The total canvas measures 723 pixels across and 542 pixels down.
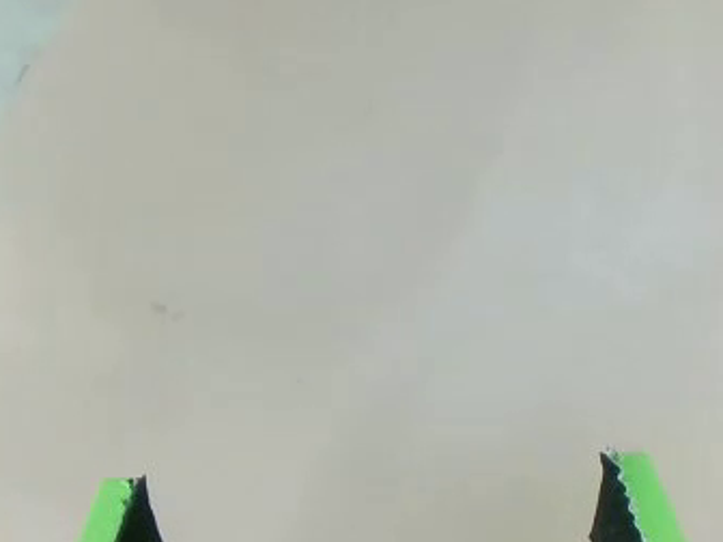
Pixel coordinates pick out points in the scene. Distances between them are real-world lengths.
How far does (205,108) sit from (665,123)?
255 millimetres

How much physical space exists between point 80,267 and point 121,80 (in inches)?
4.58

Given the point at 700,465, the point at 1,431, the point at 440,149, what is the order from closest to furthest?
the point at 700,465, the point at 440,149, the point at 1,431

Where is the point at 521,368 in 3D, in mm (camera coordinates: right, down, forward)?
(81, 49, 385)

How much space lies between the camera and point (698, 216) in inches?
14.69

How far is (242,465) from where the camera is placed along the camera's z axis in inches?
16.16

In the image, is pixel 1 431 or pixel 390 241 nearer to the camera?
pixel 390 241

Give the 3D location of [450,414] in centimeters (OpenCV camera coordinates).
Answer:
(4.5, 7.3, 39.0)

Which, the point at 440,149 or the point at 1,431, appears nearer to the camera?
the point at 440,149

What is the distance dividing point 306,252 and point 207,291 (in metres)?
0.060

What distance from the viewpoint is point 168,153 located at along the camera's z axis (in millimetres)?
439

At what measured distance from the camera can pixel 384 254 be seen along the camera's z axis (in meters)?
0.406

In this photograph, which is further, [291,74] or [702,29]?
[291,74]

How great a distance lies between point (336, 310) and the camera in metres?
0.408

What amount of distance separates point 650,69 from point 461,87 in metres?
0.102

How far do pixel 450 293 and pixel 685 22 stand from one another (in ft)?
0.643

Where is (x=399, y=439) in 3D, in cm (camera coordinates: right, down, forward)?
(1.9, 8.7, 39.4)

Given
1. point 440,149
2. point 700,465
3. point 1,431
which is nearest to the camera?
point 700,465

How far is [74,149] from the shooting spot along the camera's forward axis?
454mm

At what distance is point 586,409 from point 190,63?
0.295m

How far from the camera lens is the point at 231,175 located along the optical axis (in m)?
0.429

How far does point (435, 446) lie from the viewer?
1.278 ft

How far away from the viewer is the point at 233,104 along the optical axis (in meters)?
0.434
